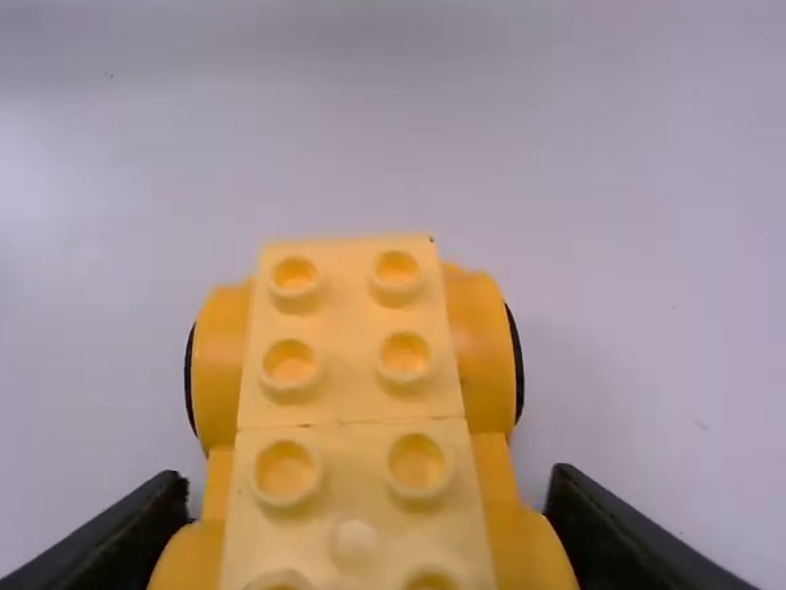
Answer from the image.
lateral move to align with the pale yellow block seen at (x=349, y=513) - left 0.2 cm
